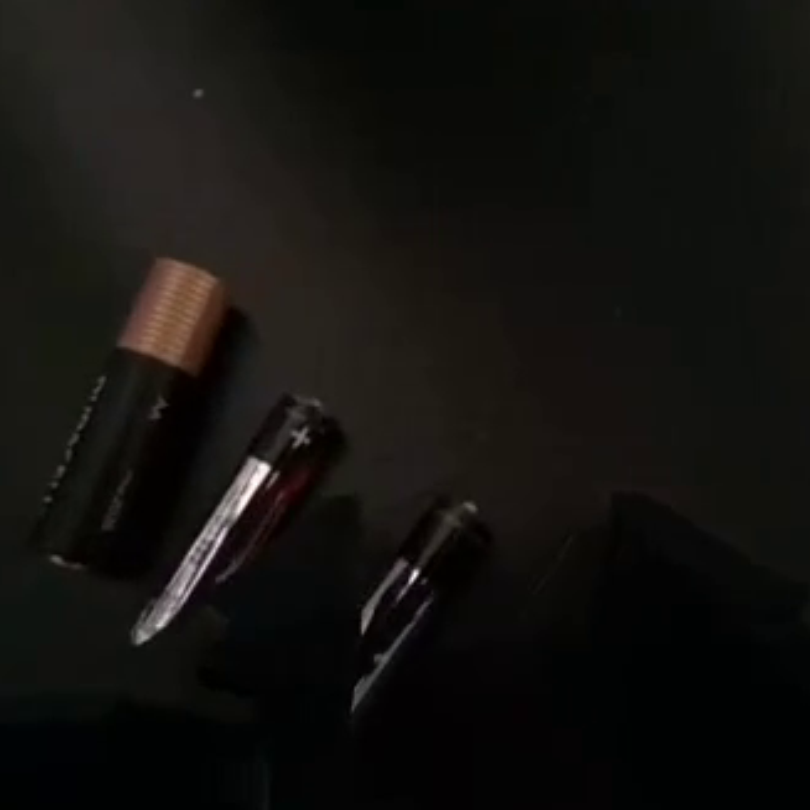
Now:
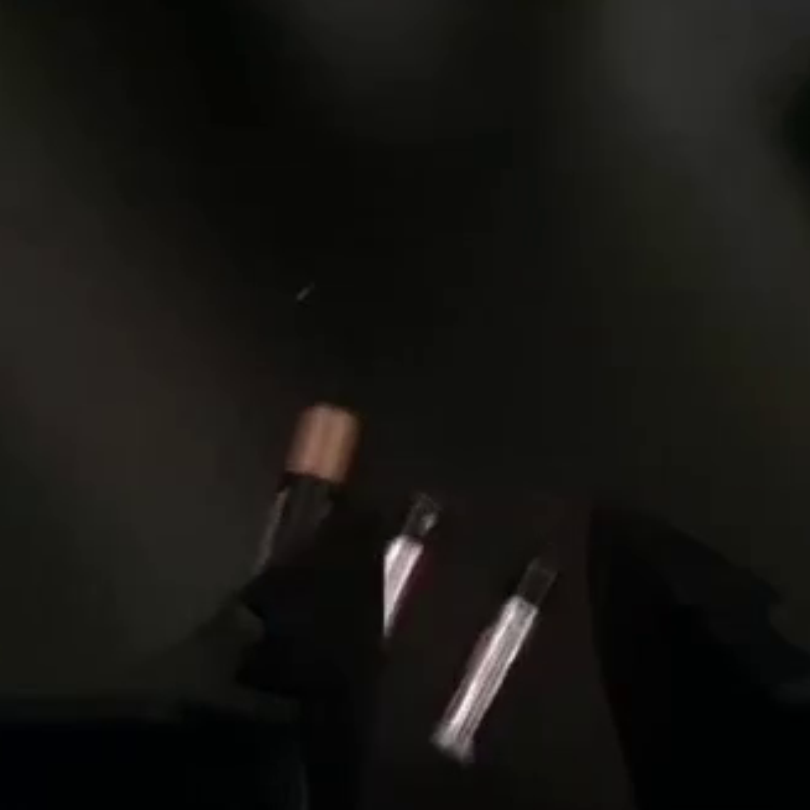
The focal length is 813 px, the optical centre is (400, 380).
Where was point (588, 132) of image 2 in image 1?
out of view
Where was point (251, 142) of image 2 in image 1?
out of view
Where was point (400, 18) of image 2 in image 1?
out of view
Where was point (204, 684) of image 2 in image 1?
on the gripper
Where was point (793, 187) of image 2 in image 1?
out of view
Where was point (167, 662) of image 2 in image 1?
on the gripper
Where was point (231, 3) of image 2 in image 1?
out of view
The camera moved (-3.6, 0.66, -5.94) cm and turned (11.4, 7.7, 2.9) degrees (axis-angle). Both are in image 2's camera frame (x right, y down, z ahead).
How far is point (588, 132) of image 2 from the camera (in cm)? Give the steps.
Same point in image 1: out of view, so can't triangulate
Depth by eye ≈ 24.4 cm
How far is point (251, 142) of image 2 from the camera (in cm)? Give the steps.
Same point in image 1: out of view, so can't triangulate
Depth by eye ≈ 23.8 cm
